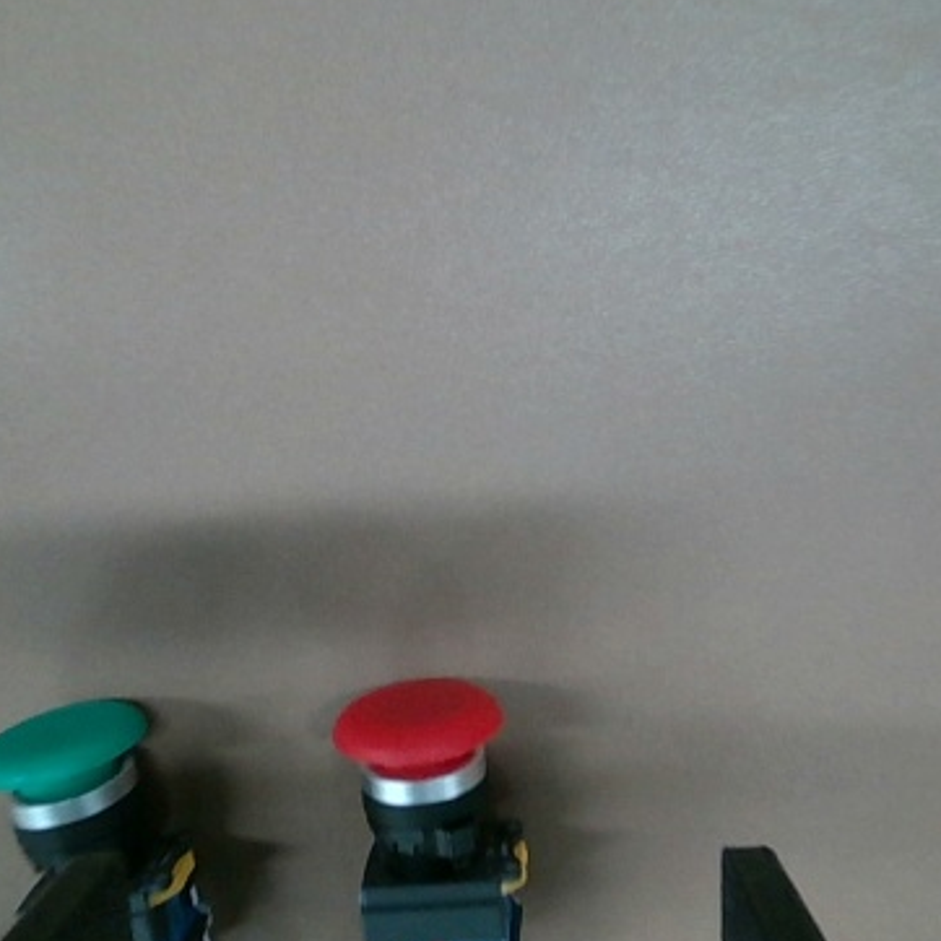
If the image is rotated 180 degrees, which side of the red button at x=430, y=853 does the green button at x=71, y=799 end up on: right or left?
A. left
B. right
B
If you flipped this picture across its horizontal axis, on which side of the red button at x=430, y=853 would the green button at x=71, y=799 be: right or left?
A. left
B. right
A
